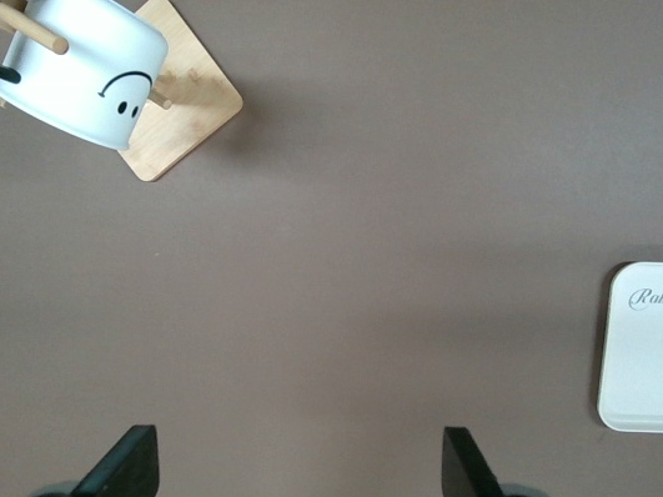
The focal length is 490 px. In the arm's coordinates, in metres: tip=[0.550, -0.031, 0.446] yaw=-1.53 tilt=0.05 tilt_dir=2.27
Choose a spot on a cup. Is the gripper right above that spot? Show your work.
Cup: at (90, 90)
Where the gripper would land: (337, 276)
Error right in the image ≈ -0.150 m
Error up in the image ≈ 0.165 m
Image right, in the arm's axes = (cos(yaw), sin(yaw)) = (cos(-1.53), sin(-1.53)) = (0.041, -0.999)
Image up, in the arm's axes = (-sin(yaw), cos(yaw)) = (0.999, 0.041)
Move = error right × image right + error up × image up = -0.150 × (0.041, -0.999) + 0.165 × (0.999, 0.041) = (0.159, 0.157) m
Goal = tip + move = (0.550, -0.031) + (0.159, 0.157) = (0.709, 0.126) m
Length of the move = √(0.159² + 0.157²) = 0.223 m
Lined up (within 0.02 m)? 0.223 ≥ 0.02, so no
